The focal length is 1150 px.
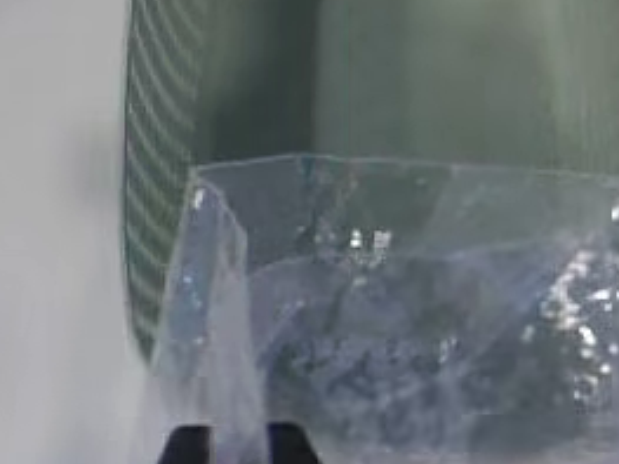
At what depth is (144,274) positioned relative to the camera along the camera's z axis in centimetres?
30.4

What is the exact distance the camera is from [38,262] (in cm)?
38.8

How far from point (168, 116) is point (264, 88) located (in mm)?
64

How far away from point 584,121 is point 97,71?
168 mm

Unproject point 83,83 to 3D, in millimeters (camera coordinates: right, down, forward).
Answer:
(-80, -53, 404)

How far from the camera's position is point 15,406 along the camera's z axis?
1.233 ft

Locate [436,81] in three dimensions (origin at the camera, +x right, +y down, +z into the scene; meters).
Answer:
(0.044, -0.052, 0.402)

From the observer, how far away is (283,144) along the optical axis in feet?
1.30

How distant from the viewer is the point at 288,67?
1.321ft

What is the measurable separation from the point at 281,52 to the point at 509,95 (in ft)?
0.26

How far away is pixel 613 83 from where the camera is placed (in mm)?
370

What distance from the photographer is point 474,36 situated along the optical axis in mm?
407

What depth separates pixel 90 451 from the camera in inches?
14.67

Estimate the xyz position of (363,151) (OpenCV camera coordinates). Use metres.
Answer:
(0.018, -0.027, 0.392)

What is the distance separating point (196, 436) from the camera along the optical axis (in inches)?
4.44
